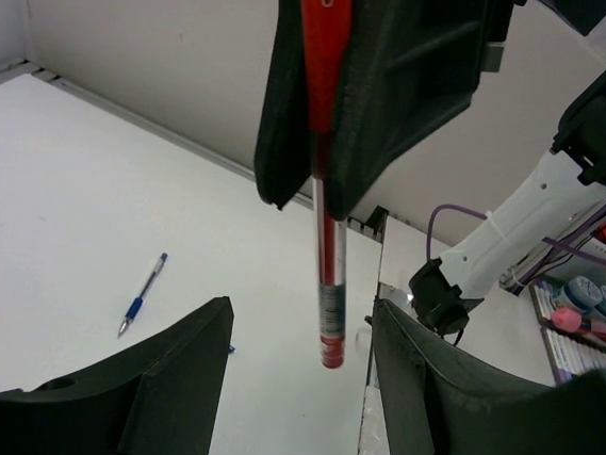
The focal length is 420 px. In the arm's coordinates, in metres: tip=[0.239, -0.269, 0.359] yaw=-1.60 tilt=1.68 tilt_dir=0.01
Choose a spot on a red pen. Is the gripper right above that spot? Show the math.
Red pen: pixel (326, 18)
Spot straight below the gripper: (298, 308)
Gap right in the picture ≈ -0.023 m (measured parallel to the ground, though from here the point appears right of the landing spot)
Gap up in the picture ≈ 0.003 m
Picture right, in the arm's axes = (cos(yaw), sin(yaw)) = (cos(-1.60), sin(-1.60)) = (-0.029, -1.000)
Picture up, in the arm's axes = (-sin(yaw), cos(yaw)) = (1.000, -0.029)
Move = gap right × picture right + gap up × picture up = -0.023 × (-0.029, -1.000) + 0.003 × (1.000, -0.029) = (0.004, 0.023) m
Goal = tip + move = (0.239, -0.269) + (0.004, 0.023) = (0.243, -0.246) m
Length of the move = √(0.004² + 0.023²) = 0.023 m
Lined up (within 0.02 m)? 0.023 ≥ 0.02, so no
